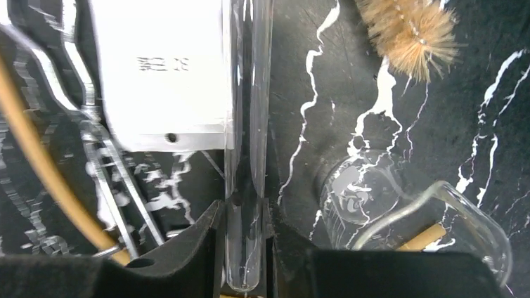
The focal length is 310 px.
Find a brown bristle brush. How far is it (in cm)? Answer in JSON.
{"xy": [409, 24], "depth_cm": 11.6}
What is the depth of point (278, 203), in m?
0.172
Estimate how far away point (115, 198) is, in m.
0.171
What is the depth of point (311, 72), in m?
0.144
